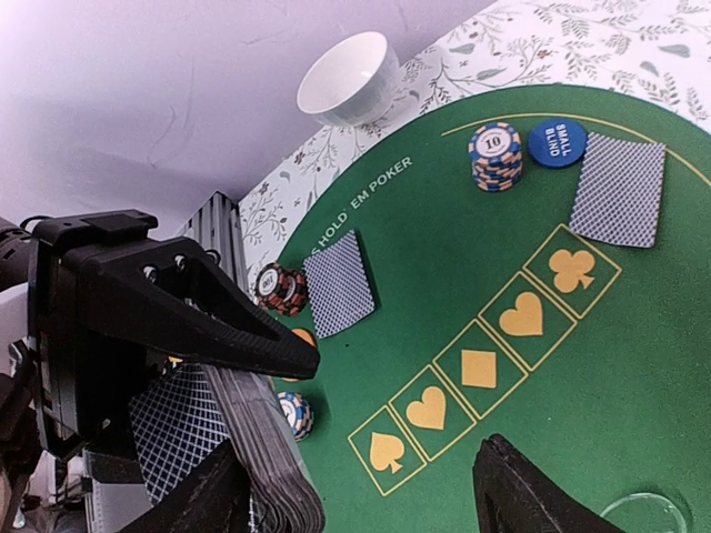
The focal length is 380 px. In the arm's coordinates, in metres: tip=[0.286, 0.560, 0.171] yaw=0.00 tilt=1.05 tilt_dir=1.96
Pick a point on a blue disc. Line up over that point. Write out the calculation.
Blue disc: at (559, 139)
Spot straight below the gripper: (362, 457)
Offset right in the picture ~ 0.092 m
Offset up in the picture ~ 0.203 m
Picture right, in the arm's axes = (cos(yaw), sin(yaw)) = (cos(0.00), sin(0.00)) = (1.000, 0.000)
Picture up, in the arm's axes = (-sin(yaw), cos(yaw)) = (0.000, 1.000)
Move = offset right * picture right + offset up * picture up = 0.092 * (1.000, 0.000) + 0.203 * (0.000, 1.000) = (0.092, 0.203) m
Goal = tip + move = (0.286, 0.560) + (0.092, 0.203) = (0.378, 0.763) m
Distance to move = sqrt(0.092**2 + 0.203**2) = 0.223 m
Lined up already (within 0.02 m)? 0.223 >= 0.02, so no
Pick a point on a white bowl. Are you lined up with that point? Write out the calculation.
White bowl: at (363, 56)
Spot straight below the gripper: (362, 457)
Offset right in the picture ~ -0.053 m
Offset up in the picture ~ 0.380 m
Picture right, in the arm's axes = (cos(yaw), sin(yaw)) = (cos(0.00), sin(0.00)) = (1.000, 0.000)
Picture up, in the arm's axes = (-sin(yaw), cos(yaw)) = (0.000, 1.000)
Move = offset right * picture right + offset up * picture up = -0.053 * (1.000, 0.000) + 0.380 * (0.000, 1.000) = (-0.053, 0.380) m
Goal = tip + move = (0.286, 0.560) + (-0.053, 0.380) = (0.233, 0.940) m
Distance to move = sqrt((-0.053)**2 + 0.380**2) = 0.384 m
Lined up (within 0.02 m)? 0.384 >= 0.02, so no
